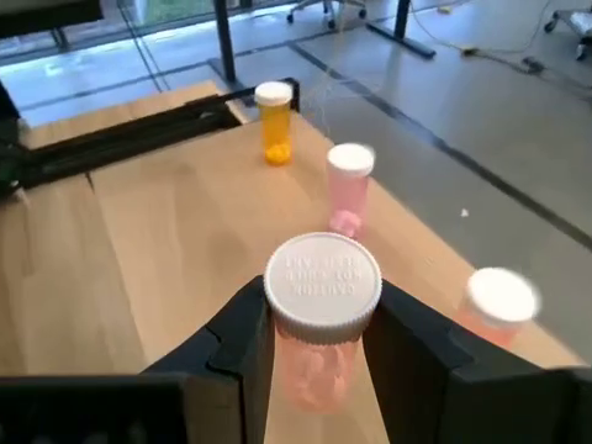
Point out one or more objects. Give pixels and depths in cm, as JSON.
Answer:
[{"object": "pink bottle", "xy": [321, 323], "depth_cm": 7.8}]

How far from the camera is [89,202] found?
1.728 ft

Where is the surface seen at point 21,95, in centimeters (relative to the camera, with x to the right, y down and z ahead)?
(-184.9, -85.1, 260.3)

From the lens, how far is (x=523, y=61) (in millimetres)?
2737

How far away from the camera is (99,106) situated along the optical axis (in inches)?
96.55

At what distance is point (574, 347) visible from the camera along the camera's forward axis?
1.253 m

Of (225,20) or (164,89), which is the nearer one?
(225,20)

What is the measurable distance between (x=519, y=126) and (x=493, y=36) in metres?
1.293

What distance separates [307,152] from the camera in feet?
1.113

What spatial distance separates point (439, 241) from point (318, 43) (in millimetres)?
3124

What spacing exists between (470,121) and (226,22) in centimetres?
155.0

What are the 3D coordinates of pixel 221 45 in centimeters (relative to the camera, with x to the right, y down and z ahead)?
(-47.5, -112.3, 251.1)

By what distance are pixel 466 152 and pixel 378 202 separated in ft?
6.238

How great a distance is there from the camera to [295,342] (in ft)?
0.283

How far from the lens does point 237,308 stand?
0.083m

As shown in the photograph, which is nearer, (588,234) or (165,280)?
(165,280)

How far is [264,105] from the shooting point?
292 mm
